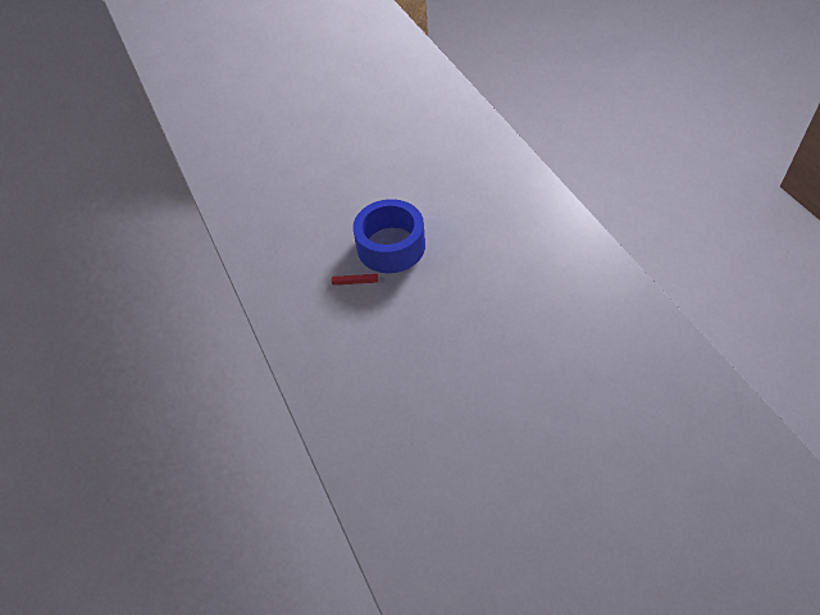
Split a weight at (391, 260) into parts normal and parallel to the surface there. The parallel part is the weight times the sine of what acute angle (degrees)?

90 deg

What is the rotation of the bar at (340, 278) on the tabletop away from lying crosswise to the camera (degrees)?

1 deg

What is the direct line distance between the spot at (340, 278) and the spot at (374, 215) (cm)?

11.1 cm

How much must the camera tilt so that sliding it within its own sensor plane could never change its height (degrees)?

36 deg

